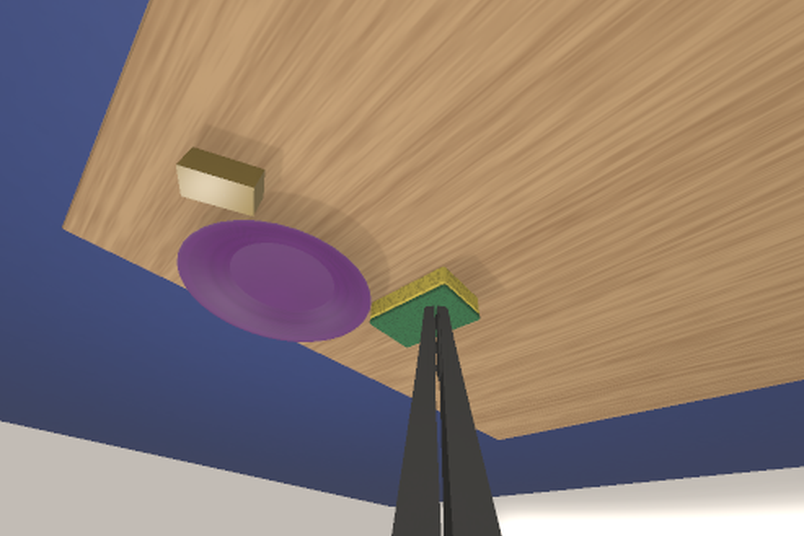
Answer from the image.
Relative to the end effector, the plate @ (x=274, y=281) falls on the left.
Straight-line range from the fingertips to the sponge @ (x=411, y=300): 19.3 centimeters.
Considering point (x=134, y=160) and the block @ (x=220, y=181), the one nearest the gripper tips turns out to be the block @ (x=220, y=181).
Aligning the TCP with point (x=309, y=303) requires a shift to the left.
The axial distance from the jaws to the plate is 14.1 centimeters.
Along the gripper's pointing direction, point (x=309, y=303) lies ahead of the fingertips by 14.0 centimeters.
